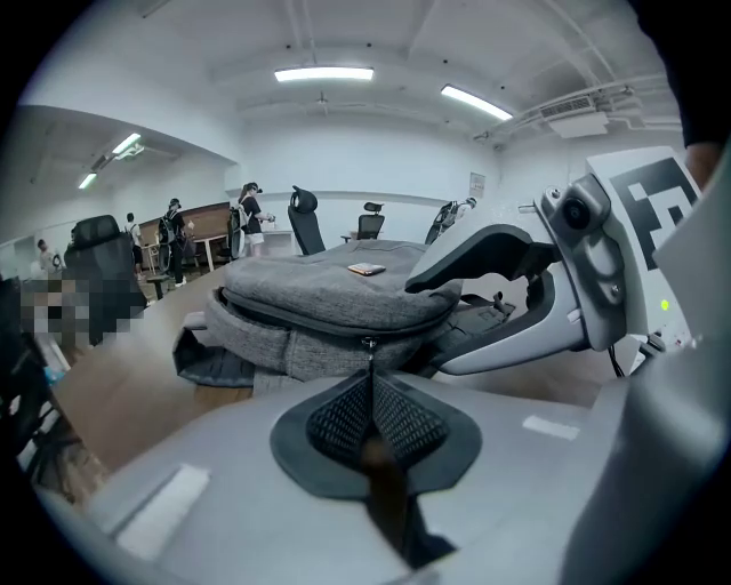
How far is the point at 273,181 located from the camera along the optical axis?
108.41 inches

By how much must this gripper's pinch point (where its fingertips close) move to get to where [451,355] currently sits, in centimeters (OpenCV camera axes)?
(4.9, -0.7, -0.3)

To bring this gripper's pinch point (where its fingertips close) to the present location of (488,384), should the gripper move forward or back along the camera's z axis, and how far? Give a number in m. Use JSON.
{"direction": "forward", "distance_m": 0.054}

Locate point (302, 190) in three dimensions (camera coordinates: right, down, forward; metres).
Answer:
(-0.447, -0.661, 1.030)

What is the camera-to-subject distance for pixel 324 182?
2925 millimetres

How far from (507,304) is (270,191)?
12.622 feet

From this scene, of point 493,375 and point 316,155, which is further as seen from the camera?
point 316,155

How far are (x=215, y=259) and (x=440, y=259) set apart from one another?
426.3 cm

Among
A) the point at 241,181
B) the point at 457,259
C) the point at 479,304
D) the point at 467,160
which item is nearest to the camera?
the point at 457,259

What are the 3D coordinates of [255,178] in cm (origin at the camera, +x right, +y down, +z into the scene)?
(-219.5, -212.6, 266.3)

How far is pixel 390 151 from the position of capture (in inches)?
110.78

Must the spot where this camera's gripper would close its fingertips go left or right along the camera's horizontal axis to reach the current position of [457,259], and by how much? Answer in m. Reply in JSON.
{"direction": "right", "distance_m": 0.055}

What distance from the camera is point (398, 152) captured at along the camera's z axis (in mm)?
2837

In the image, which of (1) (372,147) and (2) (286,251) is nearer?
(1) (372,147)

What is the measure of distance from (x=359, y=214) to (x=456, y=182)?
2.264 metres

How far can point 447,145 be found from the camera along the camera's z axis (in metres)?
2.837

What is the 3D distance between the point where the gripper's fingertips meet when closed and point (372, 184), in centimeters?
360.1

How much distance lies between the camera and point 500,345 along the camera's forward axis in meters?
0.086

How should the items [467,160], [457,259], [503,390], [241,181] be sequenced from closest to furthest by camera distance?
[457,259], [503,390], [241,181], [467,160]

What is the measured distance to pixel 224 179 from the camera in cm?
241.6

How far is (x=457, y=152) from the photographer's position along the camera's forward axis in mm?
2912

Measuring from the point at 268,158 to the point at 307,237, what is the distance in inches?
118.13

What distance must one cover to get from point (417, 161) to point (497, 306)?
3.792 metres

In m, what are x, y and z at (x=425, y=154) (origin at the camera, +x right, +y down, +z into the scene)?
(1.154, -2.711, 2.897)

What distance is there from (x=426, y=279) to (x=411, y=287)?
0.014 meters

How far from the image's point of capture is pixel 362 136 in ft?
8.662

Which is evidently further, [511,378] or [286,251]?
[286,251]
